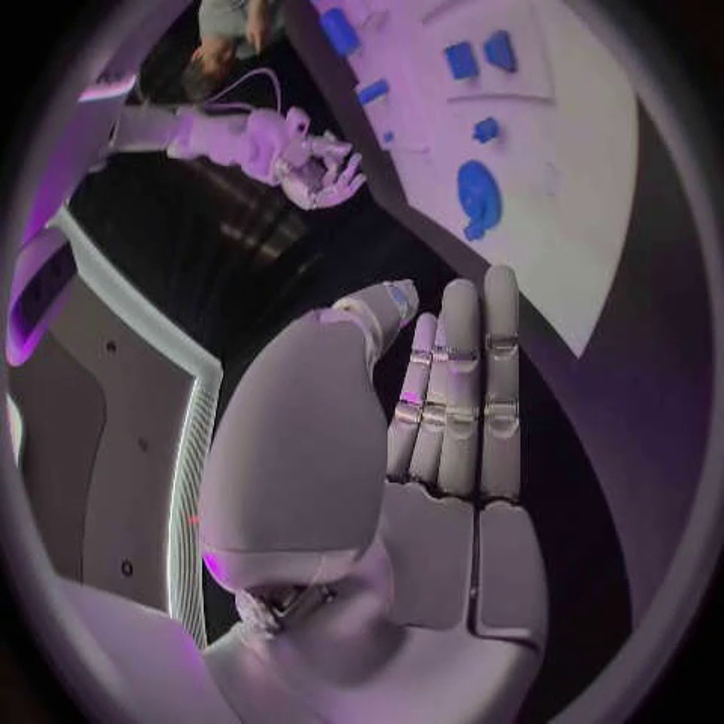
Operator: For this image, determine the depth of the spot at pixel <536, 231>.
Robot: 12.5 cm
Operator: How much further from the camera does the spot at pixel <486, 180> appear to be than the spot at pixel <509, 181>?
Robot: 2.0 cm
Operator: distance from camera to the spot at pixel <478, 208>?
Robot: 16.5 cm
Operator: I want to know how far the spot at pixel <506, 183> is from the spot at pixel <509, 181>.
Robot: 0.5 cm
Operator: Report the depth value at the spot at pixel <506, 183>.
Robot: 12.8 cm
